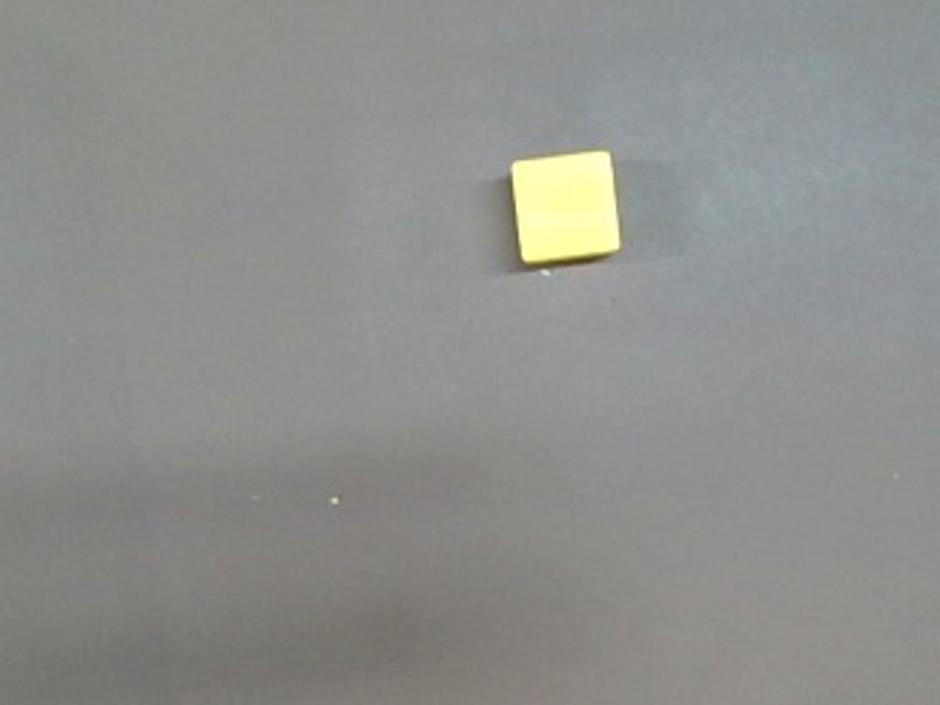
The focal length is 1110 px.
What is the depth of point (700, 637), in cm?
63.4
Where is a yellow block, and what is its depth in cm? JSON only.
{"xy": [563, 196], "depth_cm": 55.0}
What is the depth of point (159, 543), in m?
0.63
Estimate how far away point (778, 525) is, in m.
0.62
